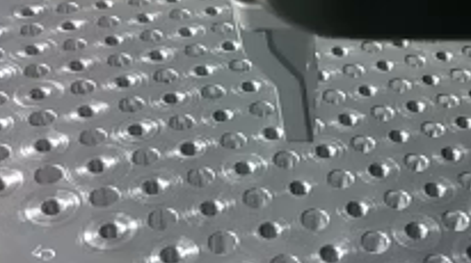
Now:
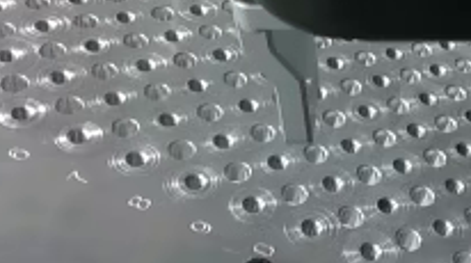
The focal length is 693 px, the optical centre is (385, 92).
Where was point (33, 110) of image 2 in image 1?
[122, 227]
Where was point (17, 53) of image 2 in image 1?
[107, 162]
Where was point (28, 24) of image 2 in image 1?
[120, 128]
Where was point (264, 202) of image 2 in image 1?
out of view
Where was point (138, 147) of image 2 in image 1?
out of view
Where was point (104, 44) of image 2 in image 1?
[198, 146]
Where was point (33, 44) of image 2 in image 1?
[124, 151]
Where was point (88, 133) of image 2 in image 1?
[181, 251]
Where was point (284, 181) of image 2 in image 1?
out of view
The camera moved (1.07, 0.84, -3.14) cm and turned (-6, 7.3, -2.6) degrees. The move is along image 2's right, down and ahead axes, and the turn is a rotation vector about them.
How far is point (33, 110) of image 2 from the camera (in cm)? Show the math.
Match in image 1: (122, 227)
Lens distortion: small
Corrected for the turn = (122, 227) rotated by (6, -7.3, 2.6) degrees = (15, 144)
Disparity in y = 144 - 110 = 34 px
Pixels from centre = 144 - 92 = 52 px
Depth = (focal length * move down - pixels from centre * move ahead) / disparity = (693 * 0.84 - 52 * (-3.14)) / 34 = (582.12 - (-163.28)) / 34 = 745.4 / 34 = 21.9 cm
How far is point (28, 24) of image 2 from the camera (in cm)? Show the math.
Match in image 1: (120, 128)
Lens distortion: small
Corrected for the turn = (120, 128) rotated by (6, -7.3, 2.6) degrees = (13, 40)
Disparity in y = 40 - 24 = 16 px
Pixels from centre = 40 - 92 = -52 px
Depth = (focal length * move down - pixels from centre * move ahead) / disparity = (693 * 0.84 - (-52) * (-3.14)) / 16 = (582.12 - 163.28) / 16 = 418.84 / 16 = 26.2 cm
